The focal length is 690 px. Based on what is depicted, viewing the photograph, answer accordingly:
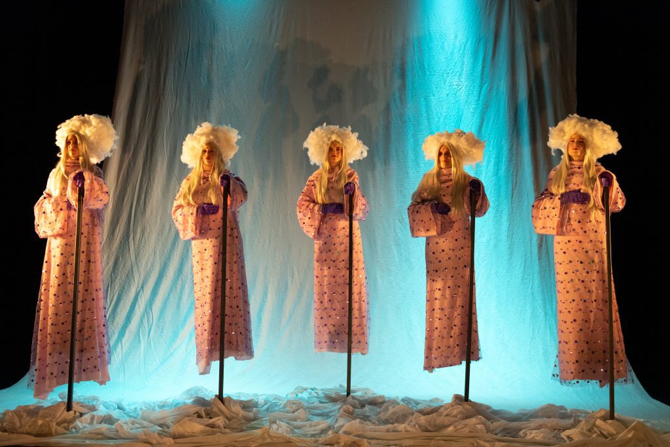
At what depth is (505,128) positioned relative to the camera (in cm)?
621

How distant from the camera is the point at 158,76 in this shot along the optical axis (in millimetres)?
6398

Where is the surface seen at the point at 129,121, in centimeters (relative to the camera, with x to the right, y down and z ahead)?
(-189, -94, 631)

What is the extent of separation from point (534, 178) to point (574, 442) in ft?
9.24

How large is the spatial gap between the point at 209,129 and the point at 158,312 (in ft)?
6.00

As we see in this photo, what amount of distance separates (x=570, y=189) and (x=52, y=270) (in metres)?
3.78

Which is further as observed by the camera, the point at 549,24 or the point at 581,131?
the point at 549,24

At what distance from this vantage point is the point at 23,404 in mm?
5293

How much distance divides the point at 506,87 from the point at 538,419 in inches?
122

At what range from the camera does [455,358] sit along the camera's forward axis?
5.00 metres

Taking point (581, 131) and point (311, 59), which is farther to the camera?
point (311, 59)

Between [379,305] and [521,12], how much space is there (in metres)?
2.97

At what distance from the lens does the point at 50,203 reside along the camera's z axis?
16.1ft

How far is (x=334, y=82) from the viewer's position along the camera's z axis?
6453mm

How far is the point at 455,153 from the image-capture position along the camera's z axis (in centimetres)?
519

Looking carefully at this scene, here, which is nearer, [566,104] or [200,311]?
[200,311]

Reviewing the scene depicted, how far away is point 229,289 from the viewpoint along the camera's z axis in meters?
5.12

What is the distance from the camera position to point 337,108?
6422mm

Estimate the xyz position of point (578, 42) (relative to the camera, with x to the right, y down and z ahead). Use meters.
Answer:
(2.19, -1.64, 6.20)

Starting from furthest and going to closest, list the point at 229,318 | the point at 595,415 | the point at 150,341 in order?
the point at 150,341, the point at 229,318, the point at 595,415

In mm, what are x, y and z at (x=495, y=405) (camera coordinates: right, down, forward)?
(1253, 1419, 5352)

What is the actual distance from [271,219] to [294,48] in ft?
5.42

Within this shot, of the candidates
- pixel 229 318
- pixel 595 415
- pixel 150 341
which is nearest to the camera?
pixel 595 415
